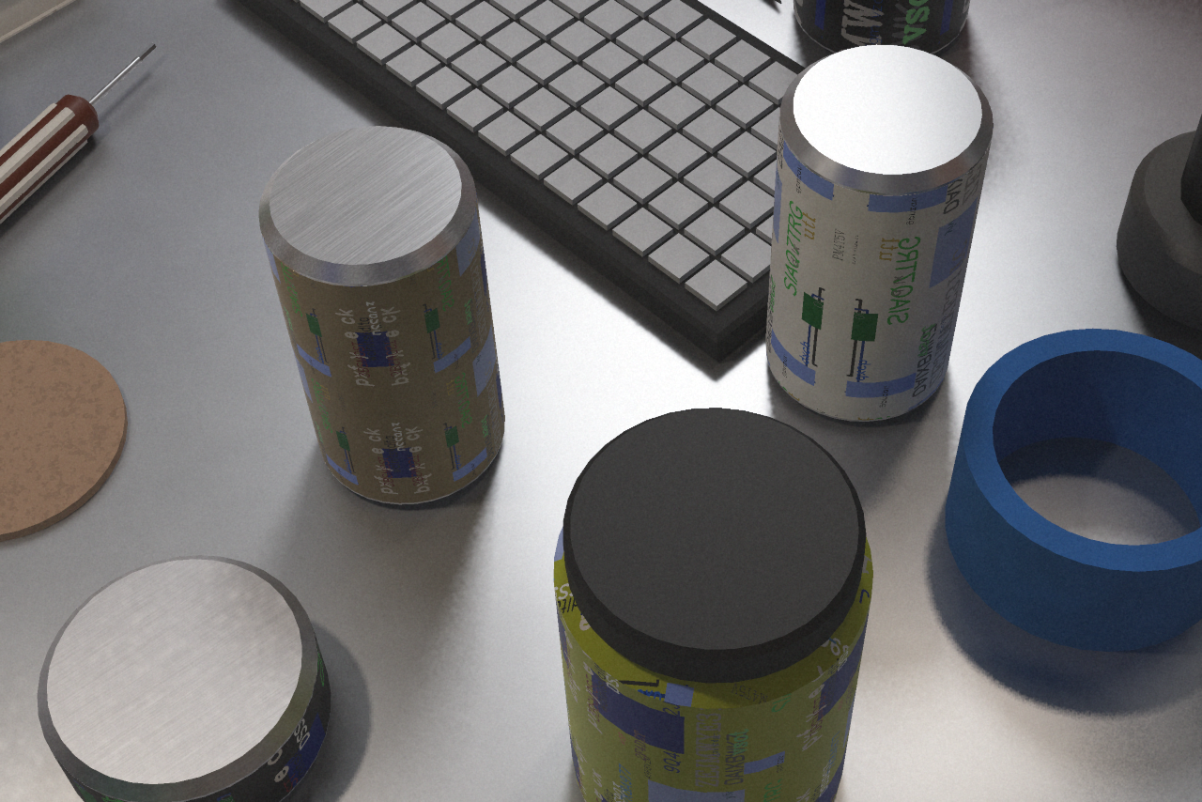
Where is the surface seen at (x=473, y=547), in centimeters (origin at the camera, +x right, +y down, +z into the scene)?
(-4.3, 5.0, 60.2)

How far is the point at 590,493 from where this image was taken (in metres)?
0.46

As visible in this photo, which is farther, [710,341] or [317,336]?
[710,341]

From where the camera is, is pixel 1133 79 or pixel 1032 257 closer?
pixel 1032 257

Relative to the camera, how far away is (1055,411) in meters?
0.61

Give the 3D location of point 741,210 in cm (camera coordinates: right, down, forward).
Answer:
(5.3, -7.2, 67.0)

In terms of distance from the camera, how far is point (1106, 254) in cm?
67.3

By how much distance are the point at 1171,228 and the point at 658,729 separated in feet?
0.97

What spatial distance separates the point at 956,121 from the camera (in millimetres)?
545

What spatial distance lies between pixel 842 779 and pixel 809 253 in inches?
6.51

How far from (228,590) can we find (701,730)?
17.7 cm

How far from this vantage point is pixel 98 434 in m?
0.63

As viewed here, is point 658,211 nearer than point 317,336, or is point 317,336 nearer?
point 317,336

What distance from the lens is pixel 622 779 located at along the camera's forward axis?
0.49 meters

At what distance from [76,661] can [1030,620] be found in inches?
11.74

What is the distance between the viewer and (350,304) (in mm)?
526

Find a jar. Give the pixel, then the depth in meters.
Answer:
(712, 612), 0.434 meters

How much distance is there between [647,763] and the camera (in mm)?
474
